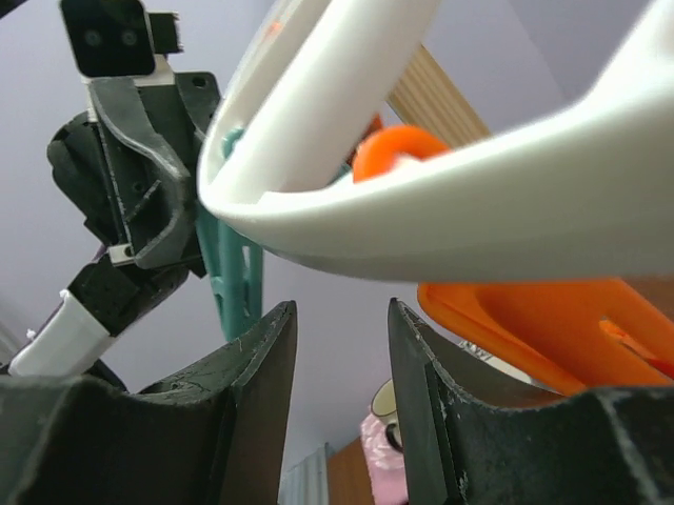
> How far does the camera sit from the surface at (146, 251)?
19.2 centimeters
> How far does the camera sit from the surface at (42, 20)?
61.6 centimeters
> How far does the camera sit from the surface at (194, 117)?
21.3 centimeters
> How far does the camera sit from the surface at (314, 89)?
10.9 centimeters
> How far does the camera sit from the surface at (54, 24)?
61.8 centimeters
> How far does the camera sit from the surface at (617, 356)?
11.6 centimeters
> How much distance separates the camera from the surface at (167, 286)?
33.4 centimeters
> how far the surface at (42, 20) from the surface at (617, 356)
82.7 centimeters
